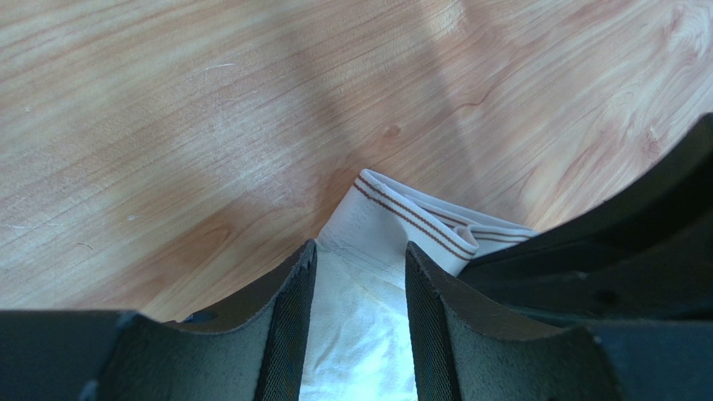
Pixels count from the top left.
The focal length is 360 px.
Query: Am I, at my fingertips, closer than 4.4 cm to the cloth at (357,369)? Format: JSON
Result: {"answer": false}
